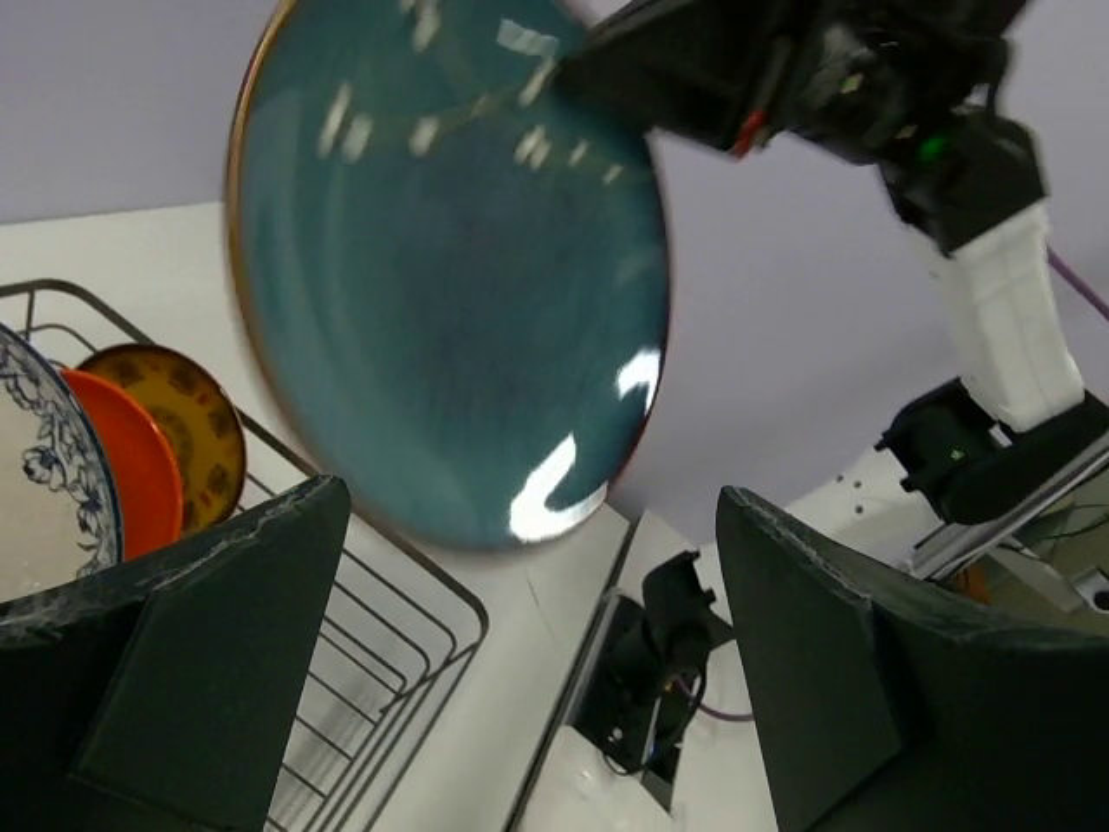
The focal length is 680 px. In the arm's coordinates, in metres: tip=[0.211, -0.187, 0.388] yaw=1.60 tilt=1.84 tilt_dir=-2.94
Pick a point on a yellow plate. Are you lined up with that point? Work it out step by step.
Yellow plate: at (167, 382)
Going straight down, the gripper lands: below the image
Error right in the image ≈ -0.158 m
Error up in the image ≈ 0.293 m
Image right, in the arm's axes = (cos(yaw), sin(yaw)) = (cos(1.60), sin(1.60)) = (-0.029, 1.000)
Image up, in the arm's axes = (-sin(yaw), cos(yaw)) = (-1.000, -0.029)
Move = error right * image right + error up * image up = -0.158 * (-0.029, 1.000) + 0.293 * (-1.000, -0.029) = (-0.288, -0.166) m
New position = tip + move = (0.211, -0.187) + (-0.288, -0.166) = (-0.077, -0.353) m
Distance to move = sqrt((-0.288)^2 + (-0.166)^2) = 0.332 m
Lined up (within 0.02 m)? 0.332 >= 0.02, so no
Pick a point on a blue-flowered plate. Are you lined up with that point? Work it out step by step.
Blue-flowered plate: at (59, 503)
Going straight down, the gripper lands: below the image
Error right in the image ≈ -0.141 m
Error up in the image ≈ 0.134 m
Image right, in the arm's axes = (cos(yaw), sin(yaw)) = (cos(1.60), sin(1.60)) = (-0.029, 1.000)
Image up, in the arm's axes = (-sin(yaw), cos(yaw)) = (-1.000, -0.029)
Move = error right * image right + error up * image up = -0.141 * (-0.029, 1.000) + 0.134 * (-1.000, -0.029) = (-0.130, -0.145) m
New position = tip + move = (0.211, -0.187) + (-0.130, -0.145) = (0.081, -0.332) m
Distance to move = sqrt((-0.130)^2 + (-0.145)^2) = 0.195 m
Lined up (within 0.02 m)? 0.195 >= 0.02, so no
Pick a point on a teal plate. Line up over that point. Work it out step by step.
Teal plate: at (447, 233)
Going straight down, the gripper lands: below the image
Error right in the image ≈ -0.039 m
Error up in the image ≈ 0.110 m
Image right, in the arm's axes = (cos(yaw), sin(yaw)) = (cos(1.60), sin(1.60)) = (-0.029, 1.000)
Image up, in the arm's axes = (-sin(yaw), cos(yaw)) = (-1.000, -0.029)
Move = error right * image right + error up * image up = -0.039 * (-0.029, 1.000) + 0.110 * (-1.000, -0.029) = (-0.109, -0.042) m
New position = tip + move = (0.211, -0.187) + (-0.109, -0.042) = (0.102, -0.229) m
Distance to move = sqrt((-0.109)^2 + (-0.042)^2) = 0.117 m
Already lined up (within 0.02 m)? 0.117 >= 0.02, so no
